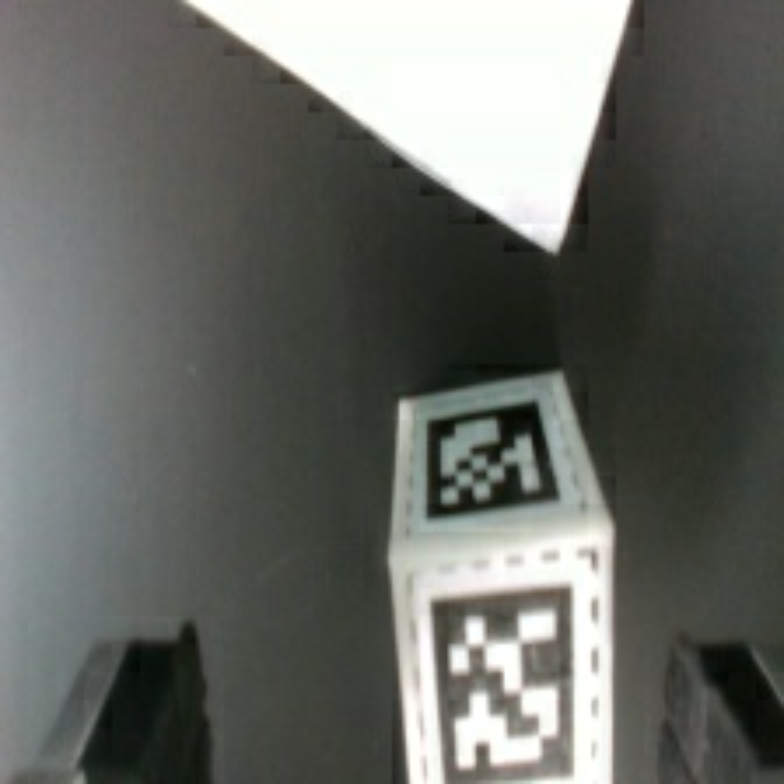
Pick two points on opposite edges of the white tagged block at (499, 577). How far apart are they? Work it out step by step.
Physical size ≈ 3.0 cm
Endpoints: (393, 577), (610, 577)
Size in the image = 610 − 393 = 217 px
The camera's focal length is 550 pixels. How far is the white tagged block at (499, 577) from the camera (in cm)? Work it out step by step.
Distance from the camera = focal length × physical size / size in the image = 550 × 3.0 / 217 = 7.6 cm
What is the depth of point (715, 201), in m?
0.10
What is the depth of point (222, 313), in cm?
10.4
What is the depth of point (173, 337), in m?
0.10
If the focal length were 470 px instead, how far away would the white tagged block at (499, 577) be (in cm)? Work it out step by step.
Distance from the camera = focal length × physical size / size in the image = 470 × 3.0 / 217 = 6.5 cm
